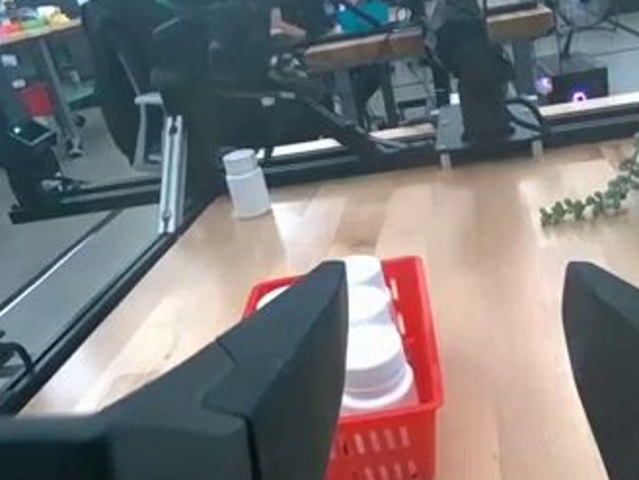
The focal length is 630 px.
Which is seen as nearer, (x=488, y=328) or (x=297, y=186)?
(x=488, y=328)

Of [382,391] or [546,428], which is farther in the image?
[546,428]

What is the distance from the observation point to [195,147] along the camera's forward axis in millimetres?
764

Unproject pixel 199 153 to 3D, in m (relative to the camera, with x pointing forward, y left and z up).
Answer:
(0.767, 0.139, 0.104)

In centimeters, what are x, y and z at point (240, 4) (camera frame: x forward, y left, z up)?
(65.2, 8.0, 24.2)

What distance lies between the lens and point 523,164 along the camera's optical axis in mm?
677

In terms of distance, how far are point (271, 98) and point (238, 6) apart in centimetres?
10.6

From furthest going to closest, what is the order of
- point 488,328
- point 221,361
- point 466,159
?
point 466,159 > point 488,328 > point 221,361

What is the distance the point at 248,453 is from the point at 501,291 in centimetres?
41.9

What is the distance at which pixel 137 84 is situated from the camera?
0.73 m

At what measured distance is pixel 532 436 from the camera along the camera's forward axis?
32.4 centimetres

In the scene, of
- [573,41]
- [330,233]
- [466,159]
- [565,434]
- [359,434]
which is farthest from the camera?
[573,41]

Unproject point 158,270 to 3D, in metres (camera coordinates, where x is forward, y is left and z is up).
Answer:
(0.641, 0.154, -0.028)

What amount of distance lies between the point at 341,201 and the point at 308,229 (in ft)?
0.23

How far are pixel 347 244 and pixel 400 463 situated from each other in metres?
0.31

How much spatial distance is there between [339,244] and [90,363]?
0.23m

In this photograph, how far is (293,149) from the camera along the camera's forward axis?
829mm

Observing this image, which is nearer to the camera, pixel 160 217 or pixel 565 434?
pixel 565 434

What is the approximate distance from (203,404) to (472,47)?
67.8cm

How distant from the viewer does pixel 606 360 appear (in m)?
0.08

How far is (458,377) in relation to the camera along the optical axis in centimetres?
38.1

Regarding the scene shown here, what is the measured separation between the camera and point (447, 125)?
737 mm

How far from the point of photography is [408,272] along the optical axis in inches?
15.21
